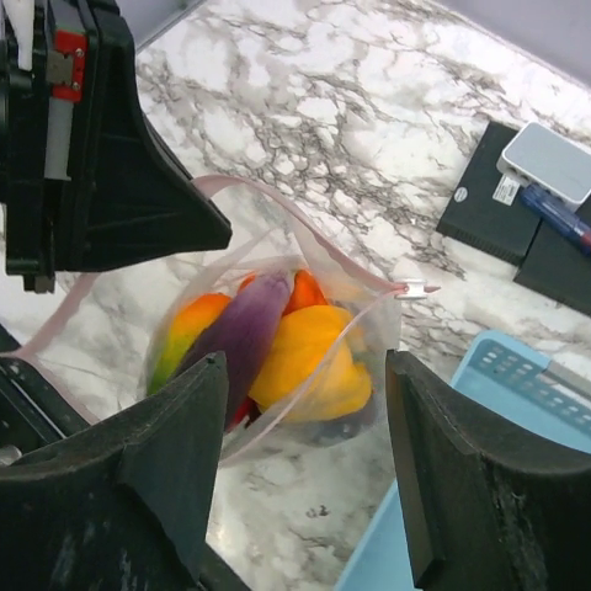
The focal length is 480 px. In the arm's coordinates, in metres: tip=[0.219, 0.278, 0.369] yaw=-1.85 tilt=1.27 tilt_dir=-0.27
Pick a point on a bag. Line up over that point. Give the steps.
Bag: pixel (122, 331)
Spot straight below the gripper: (333, 460)
Offset right in the image ≈ -0.231 m
Offset up in the image ≈ 0.137 m
Image right, in the arm's axes = (cos(yaw), sin(yaw)) = (cos(-1.85), sin(-1.85)) = (-0.276, -0.961)
Image up, in the arm's axes = (-sin(yaw), cos(yaw)) = (0.961, -0.276)
Move = offset right × image right + offset up × image up = -0.231 × (-0.276, -0.961) + 0.137 × (0.961, -0.276) = (0.195, 0.184) m
Goal = tip + move = (0.219, 0.278) + (0.195, 0.184) = (0.414, 0.462) m
Length of the move = √(0.195² + 0.184²) = 0.268 m
Already lined up (within 0.02 m)? 0.268 ≥ 0.02, so no
